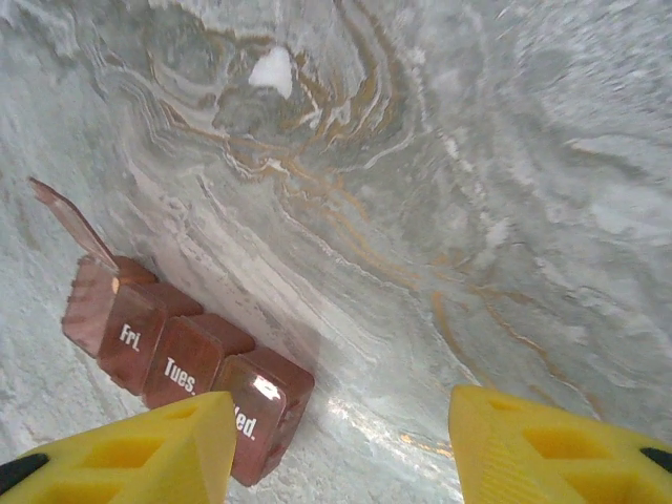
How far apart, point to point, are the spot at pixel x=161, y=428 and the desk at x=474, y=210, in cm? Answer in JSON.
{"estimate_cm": 10.5}

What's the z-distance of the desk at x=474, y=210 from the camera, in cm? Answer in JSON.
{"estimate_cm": 13.0}

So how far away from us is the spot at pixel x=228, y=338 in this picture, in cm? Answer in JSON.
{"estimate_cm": 15.0}

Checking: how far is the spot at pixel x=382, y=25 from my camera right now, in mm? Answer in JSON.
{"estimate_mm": 143}

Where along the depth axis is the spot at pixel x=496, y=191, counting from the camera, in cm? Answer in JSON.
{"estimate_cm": 12.8}

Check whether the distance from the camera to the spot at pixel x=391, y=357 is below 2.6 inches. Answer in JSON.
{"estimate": false}

